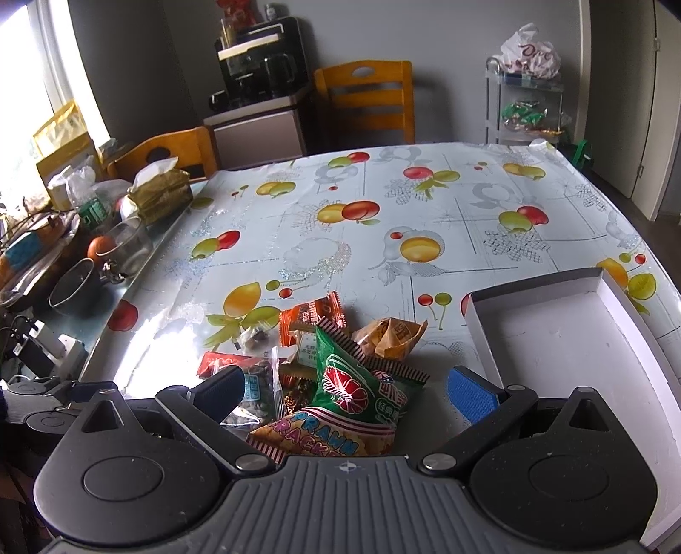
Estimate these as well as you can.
how far is the point at (248, 280) from the crumpled yellow pack at (391, 336) in real life
Measure in centimeters. Leave out the unit.

24.1

I'd like to know how much farther the fruit-print cloth at (383, 222) is than the crumpled yellow pack at (391, 336) from where the camera is. Measure in centimeters. Leave out the unit.

20.1

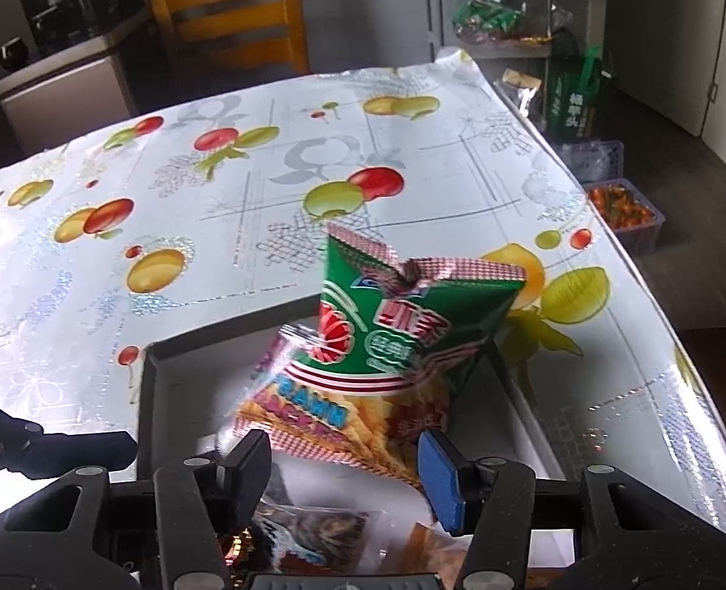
how far is the fruit-print cloth at (230, 187) from the point at (78, 491) in real life
Measure in centimeters. Leave out the unit.

41.1

I'd like to know how much farther the fruit-print cloth at (230, 187) is than the white box at (148, 390) from where the camera is. Measure in centimeters. Leave out the unit.

19.7

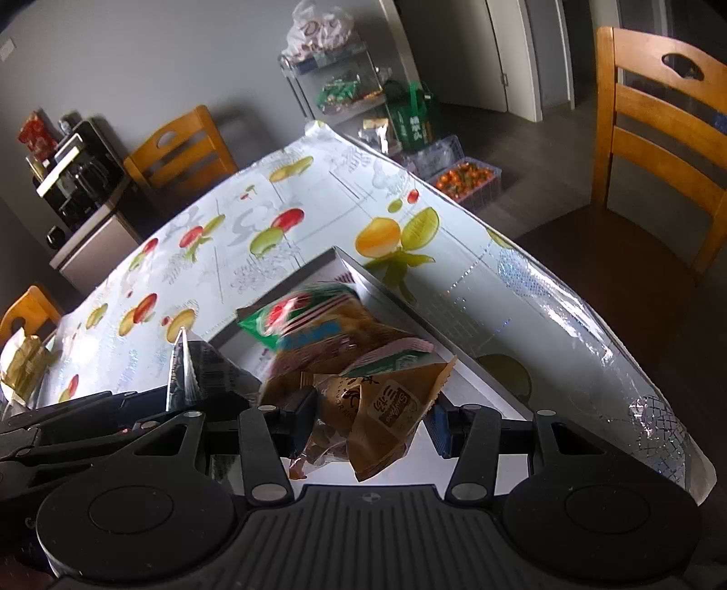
how far is the point at (425, 395) from the crinkled brown-orange snack packet at (386, 409) in real life
Measure in centimeters. Leave out the unit.

1.4

I'd like to know how much farther the point at (552, 196) is than the point at (179, 86) from where the camera is. Measure in centimeters. Leave out the unit.

36.3

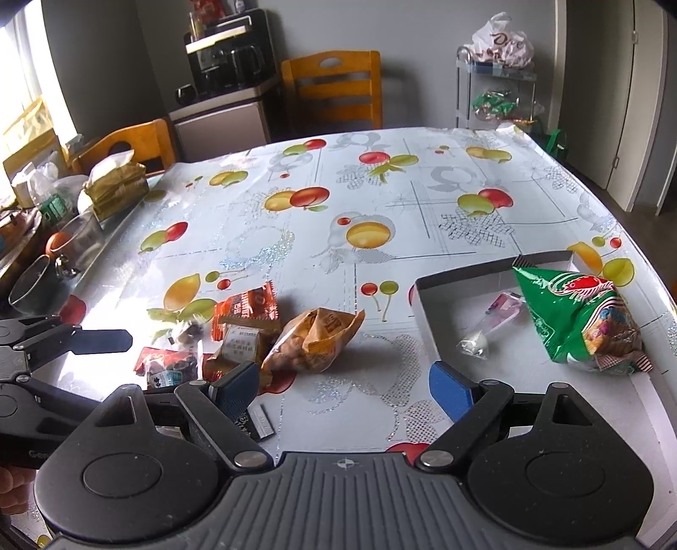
how far is the orange packet at (248, 313) from the gold-wrapped bar at (239, 345) in real life
Measure in centimeters. Leave out the unit.

4.4

I'd like to know how much farther the red packet at (169, 364) is than the green bag at (580, 313) from where the camera is. Measure in centimeters. Leave out the unit.

5.5

